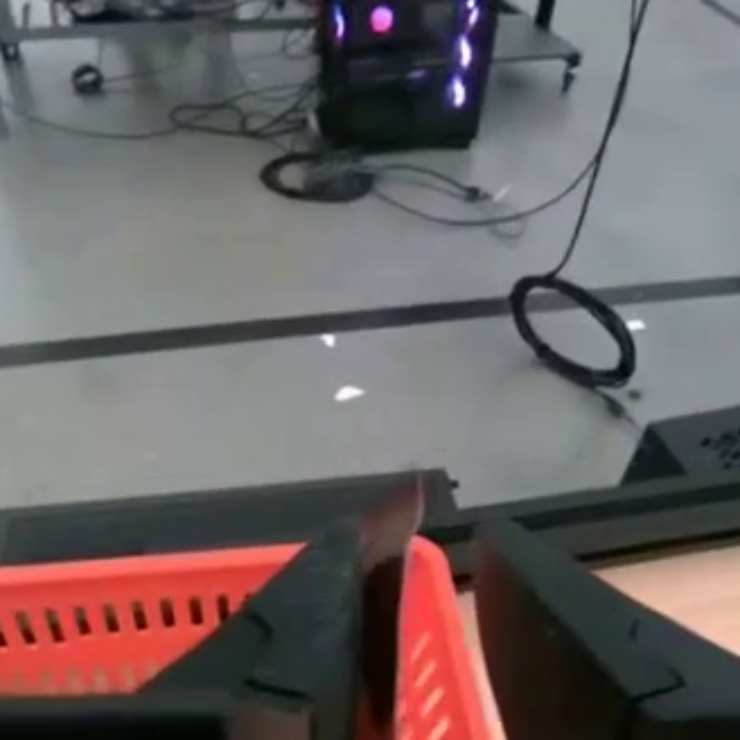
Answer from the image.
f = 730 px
**Question:** Find the offset of the red basket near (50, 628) from the fingertip point, expressed in the gripper frame.
A. right: 8 centimeters; up: 5 centimeters; forward: 5 centimeters
B. left: 8 centimeters; down: 5 centimeters; forward: 5 centimeters
C. right: 8 centimeters; down: 5 centimeters; forward: 5 centimeters
D. left: 8 centimeters; up: 5 centimeters; forward: 5 centimeters
**Answer:** B. left: 8 centimeters; down: 5 centimeters; forward: 5 centimeters

